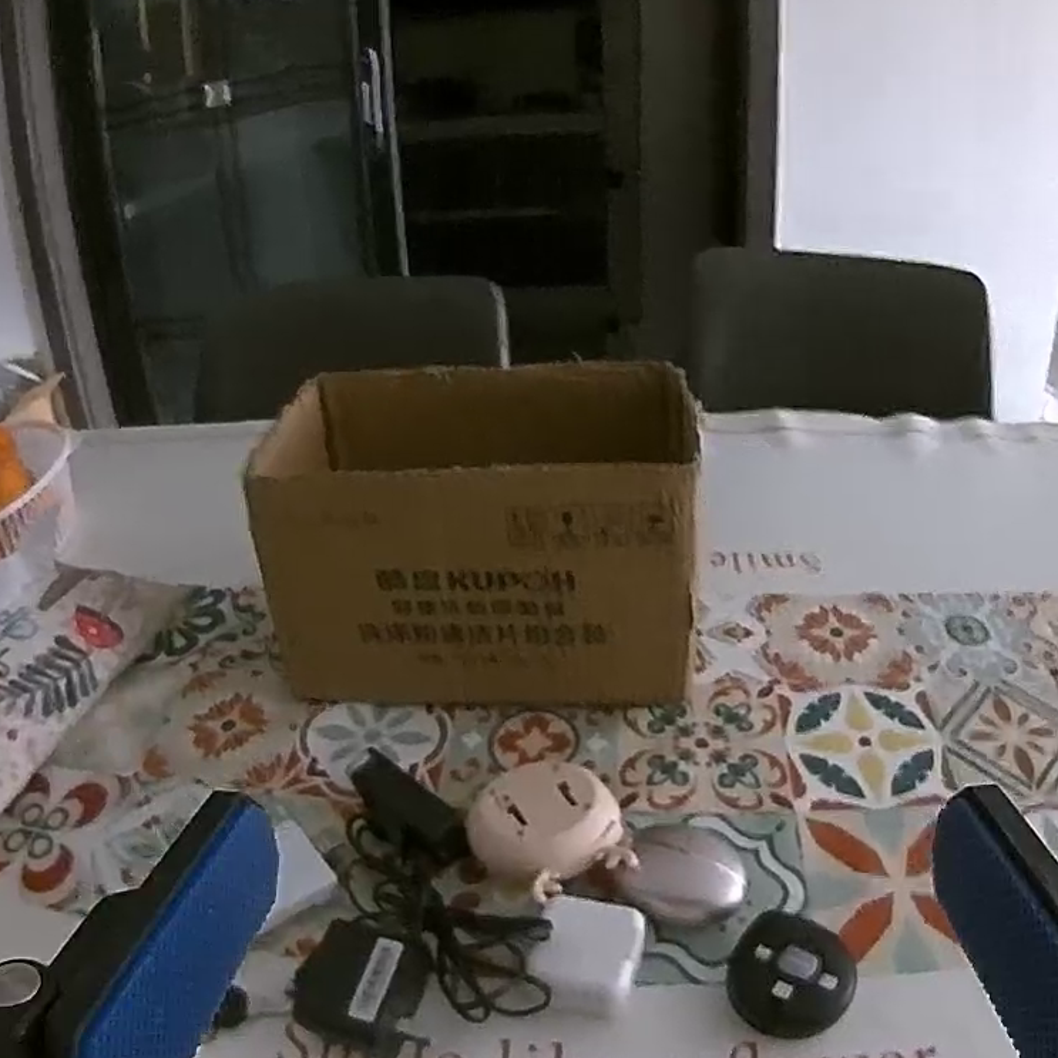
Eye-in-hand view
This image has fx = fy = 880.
Operator: What's nearer the camera in this picture, the patterned tissue pouch located at x=20, y=694 or the black round remote located at x=789, y=971?
Robot: the black round remote
Operator: What's the range from the camera to the silver mouse located at x=692, y=875?
Robot: 36.4 cm
Operator: Which is further into the scene, the open cardboard box located at x=479, y=540 or the white charger located at x=597, y=946?
Robot: the open cardboard box
Operator: will need to grip the open cardboard box located at x=479, y=540, how wide is it
Robot: 22.9 cm
